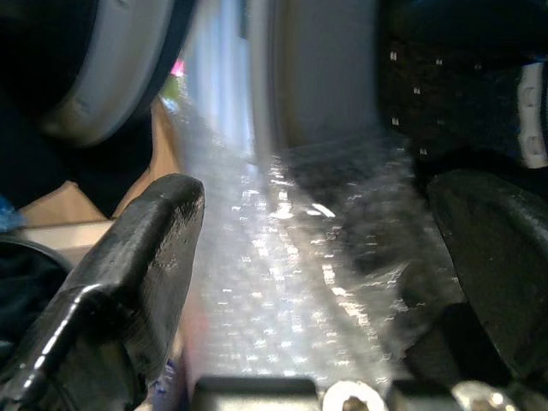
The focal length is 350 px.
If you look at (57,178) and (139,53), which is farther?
(57,178)

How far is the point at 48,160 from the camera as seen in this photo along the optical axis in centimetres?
24.0

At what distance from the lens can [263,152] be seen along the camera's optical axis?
16.9cm

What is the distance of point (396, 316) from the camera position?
0.126 m

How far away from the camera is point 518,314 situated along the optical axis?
0.069 meters

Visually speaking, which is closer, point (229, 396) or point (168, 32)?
point (229, 396)

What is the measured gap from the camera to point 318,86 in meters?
0.180

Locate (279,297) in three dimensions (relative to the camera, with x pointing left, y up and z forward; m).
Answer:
(-0.002, -0.039, 0.140)

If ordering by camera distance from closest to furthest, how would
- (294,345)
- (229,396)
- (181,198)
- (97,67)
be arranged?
(229,396) → (181,198) → (294,345) → (97,67)

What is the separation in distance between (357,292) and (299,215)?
4.4 centimetres

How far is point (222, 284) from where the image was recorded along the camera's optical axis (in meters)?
0.175

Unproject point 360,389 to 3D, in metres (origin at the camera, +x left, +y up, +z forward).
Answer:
(-0.018, -0.039, 0.072)

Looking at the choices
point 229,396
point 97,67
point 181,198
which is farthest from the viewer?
point 97,67

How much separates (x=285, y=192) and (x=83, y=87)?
0.144m

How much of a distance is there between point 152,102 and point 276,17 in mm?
98

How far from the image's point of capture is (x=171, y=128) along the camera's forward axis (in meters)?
0.225

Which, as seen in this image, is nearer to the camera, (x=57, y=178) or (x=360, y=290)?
(x=360, y=290)

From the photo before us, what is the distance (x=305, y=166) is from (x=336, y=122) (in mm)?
33

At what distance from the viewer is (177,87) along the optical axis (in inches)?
8.17

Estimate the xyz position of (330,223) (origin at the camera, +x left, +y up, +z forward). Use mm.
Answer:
(-26, -10, 160)

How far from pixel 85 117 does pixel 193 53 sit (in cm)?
8.8

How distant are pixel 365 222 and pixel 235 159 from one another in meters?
0.072

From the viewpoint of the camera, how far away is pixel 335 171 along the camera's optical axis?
18.2 centimetres
